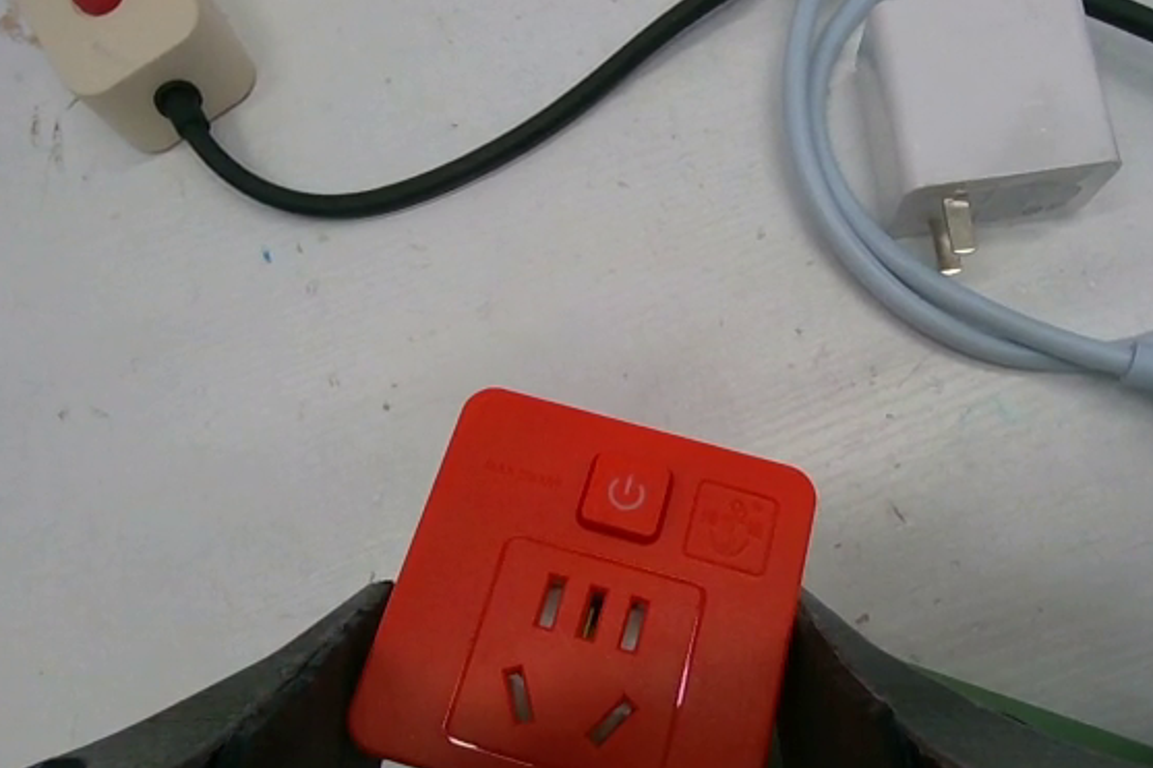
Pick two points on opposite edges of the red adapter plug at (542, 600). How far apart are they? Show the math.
Physical size ≈ 5.7 cm
Endpoints: (407, 563), (782, 668)
Apparent size = √((782 − 407)² + (668 − 563)²) = 389 px
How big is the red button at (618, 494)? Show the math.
Physical size ≈ 1.2 cm
Endpoints: (588, 486), (664, 506)
Apparent size = √((664 − 588)² + (506 − 486)²) = 79 px
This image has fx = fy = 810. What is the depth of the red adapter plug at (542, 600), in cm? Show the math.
Depth = focal length × physical size / apparent size = 810 × 5.7 / 389 = 11.9 cm
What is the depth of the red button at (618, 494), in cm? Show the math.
Depth = focal length × physical size / apparent size = 810 × 1.2 / 79 = 12.3 cm
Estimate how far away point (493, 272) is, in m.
0.237
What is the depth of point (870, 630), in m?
0.209
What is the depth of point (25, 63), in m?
0.265
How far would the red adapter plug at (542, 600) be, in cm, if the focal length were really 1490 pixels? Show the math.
Depth = focal length × physical size / apparent size = 1490 × 5.7 / 389 = 21.8 cm
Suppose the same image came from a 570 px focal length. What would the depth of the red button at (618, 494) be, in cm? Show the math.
Depth = focal length × physical size / apparent size = 570 × 1.2 / 79 = 8.7 cm
